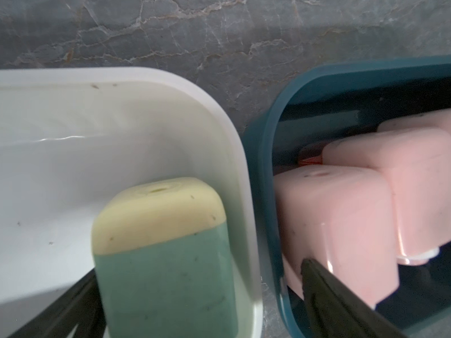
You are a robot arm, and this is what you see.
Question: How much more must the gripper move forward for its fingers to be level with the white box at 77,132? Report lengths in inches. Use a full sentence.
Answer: Along where the gripper points, the separation between its tips and the white box at 77,132 is 2.5 in.

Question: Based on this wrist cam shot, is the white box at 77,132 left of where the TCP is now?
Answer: yes

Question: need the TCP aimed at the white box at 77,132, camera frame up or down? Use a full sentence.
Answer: To line up on the white box at 77,132, the camera view shows the gripper should go up.

